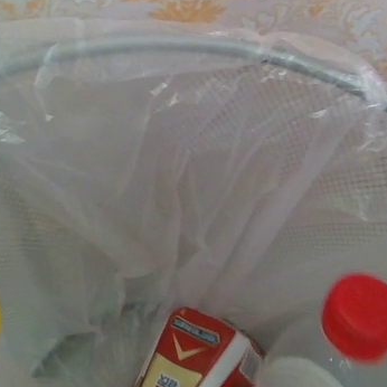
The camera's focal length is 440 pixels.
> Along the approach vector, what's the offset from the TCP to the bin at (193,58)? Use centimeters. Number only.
9.7
